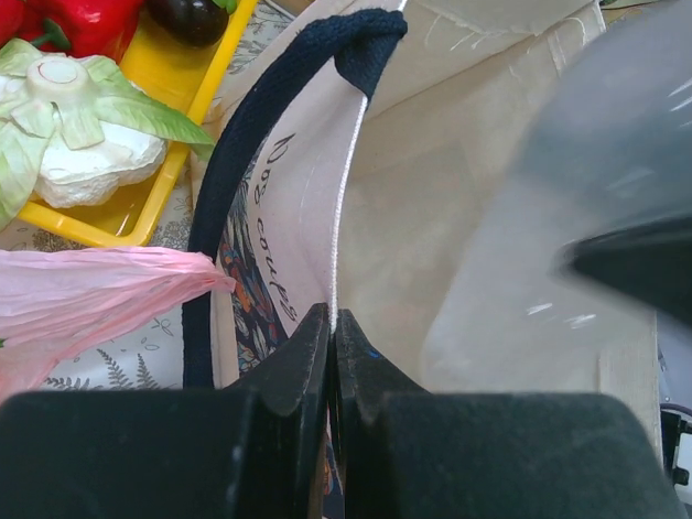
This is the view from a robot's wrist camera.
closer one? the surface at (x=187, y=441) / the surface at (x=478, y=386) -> It looks like the surface at (x=187, y=441) is nearer.
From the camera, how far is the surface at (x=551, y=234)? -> I'd estimate 0.268 meters.
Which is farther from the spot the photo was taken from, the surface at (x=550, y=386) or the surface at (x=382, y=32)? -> The surface at (x=550, y=386) sits farther back.
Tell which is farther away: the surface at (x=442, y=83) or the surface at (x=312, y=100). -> Looks like the surface at (x=442, y=83).
